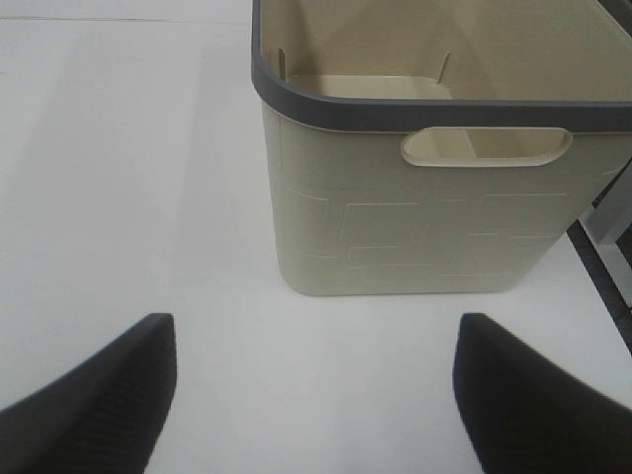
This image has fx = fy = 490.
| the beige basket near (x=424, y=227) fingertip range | 21 cm. |
